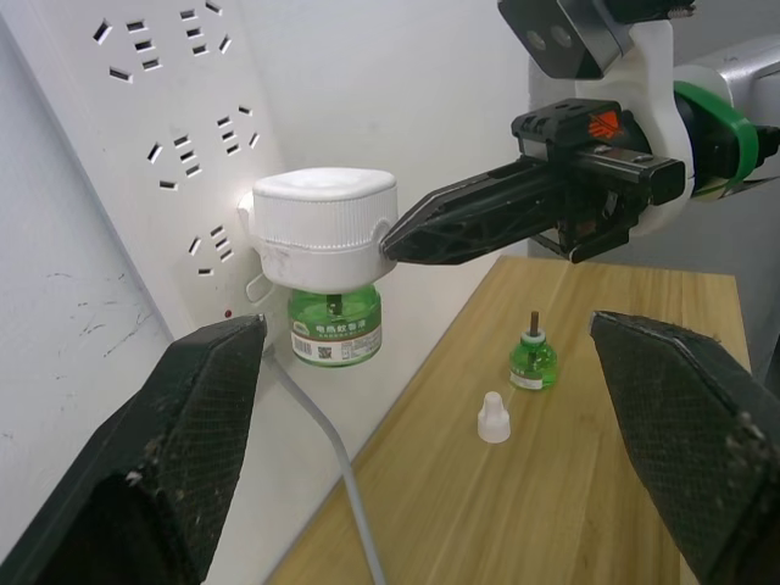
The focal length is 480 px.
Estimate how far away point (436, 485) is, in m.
0.378
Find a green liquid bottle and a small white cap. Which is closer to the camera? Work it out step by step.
Green liquid bottle: pixel (333, 326), depth ≈ 20.7 cm
Small white cap: pixel (491, 416), depth ≈ 39.9 cm
Comparison: 20.7 < 39.9
Closer to the camera: green liquid bottle
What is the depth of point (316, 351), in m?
0.212
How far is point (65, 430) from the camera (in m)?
0.196
